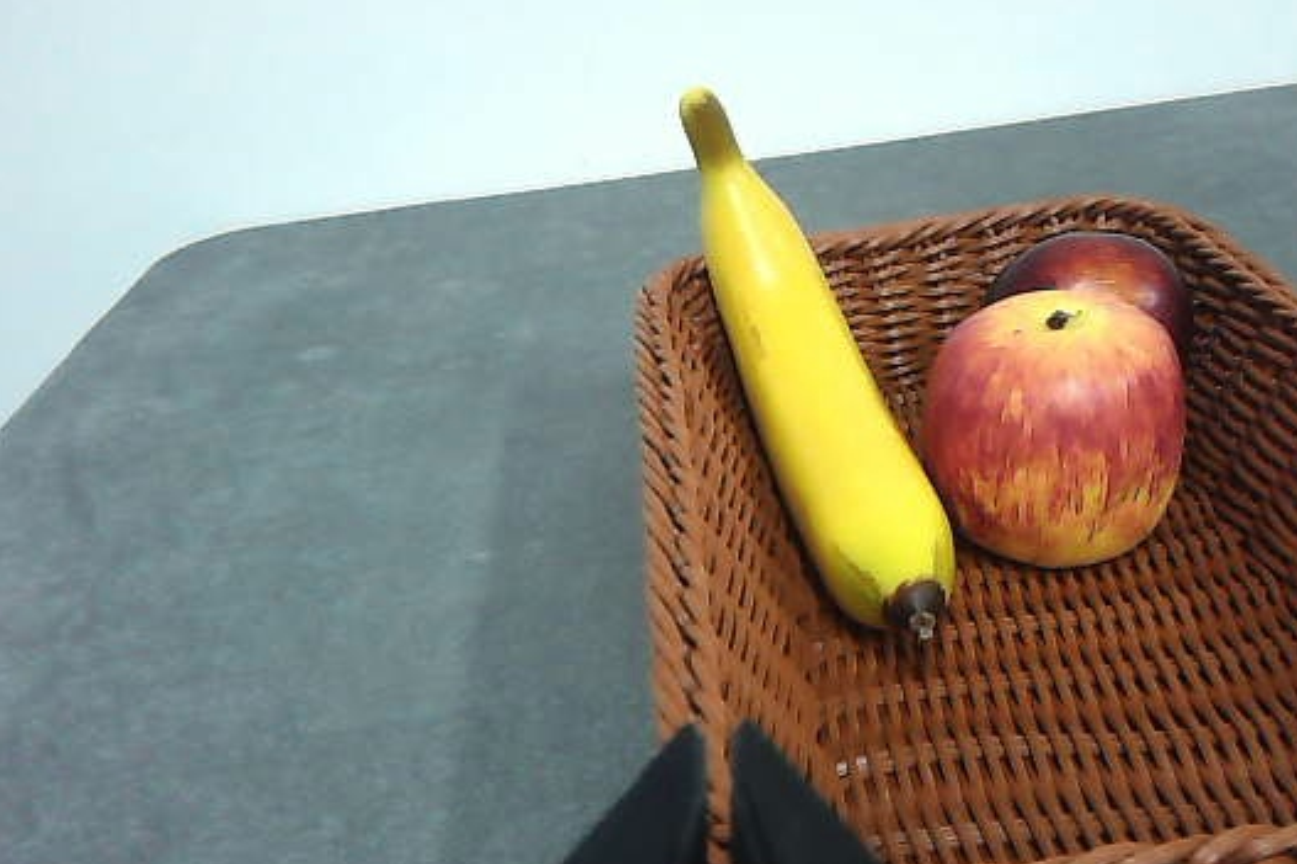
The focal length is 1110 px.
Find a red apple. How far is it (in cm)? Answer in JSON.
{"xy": [1054, 390], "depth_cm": 28.2}
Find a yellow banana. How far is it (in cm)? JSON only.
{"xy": [862, 500], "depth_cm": 28.4}
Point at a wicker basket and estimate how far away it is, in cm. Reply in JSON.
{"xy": [1207, 744], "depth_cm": 25.9}
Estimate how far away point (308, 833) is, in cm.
27.8
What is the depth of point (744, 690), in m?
0.232
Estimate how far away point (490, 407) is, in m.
0.462
